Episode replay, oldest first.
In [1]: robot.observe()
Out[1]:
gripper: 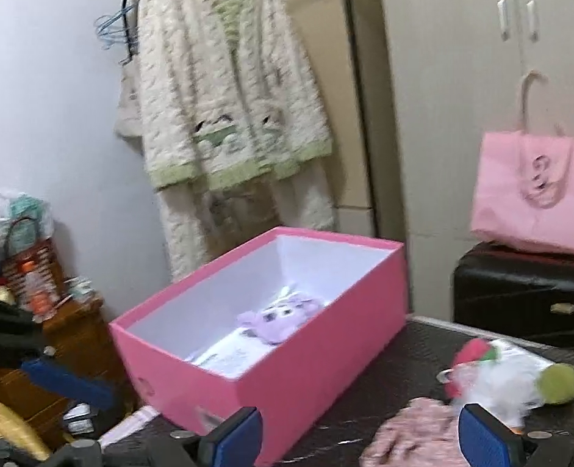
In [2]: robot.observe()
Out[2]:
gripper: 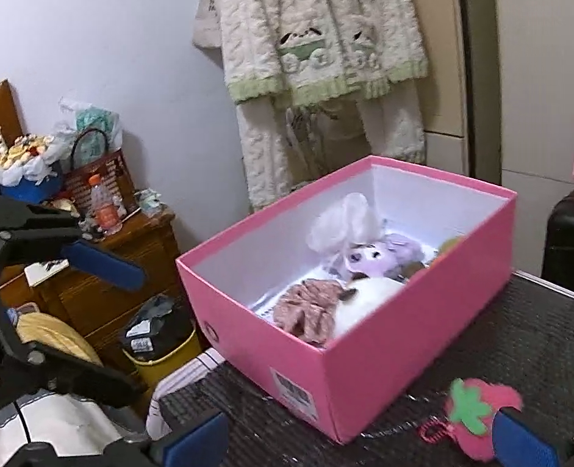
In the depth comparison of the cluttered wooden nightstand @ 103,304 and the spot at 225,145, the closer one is the cluttered wooden nightstand @ 103,304.
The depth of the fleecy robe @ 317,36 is 104.5cm.
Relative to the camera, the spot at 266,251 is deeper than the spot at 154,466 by 41.2cm.
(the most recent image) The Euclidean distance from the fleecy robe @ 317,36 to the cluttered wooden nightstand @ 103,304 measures 90.7cm.
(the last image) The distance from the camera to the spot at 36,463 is 7.3cm.
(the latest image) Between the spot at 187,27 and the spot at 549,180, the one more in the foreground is the spot at 549,180.
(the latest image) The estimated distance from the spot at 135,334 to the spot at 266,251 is 82.3cm.
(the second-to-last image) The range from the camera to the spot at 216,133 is 117.3cm.
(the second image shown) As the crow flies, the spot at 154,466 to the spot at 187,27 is 165.7cm.
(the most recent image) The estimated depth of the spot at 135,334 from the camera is 117.2cm.
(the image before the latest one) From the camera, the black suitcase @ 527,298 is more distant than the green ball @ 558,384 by 54.1cm.
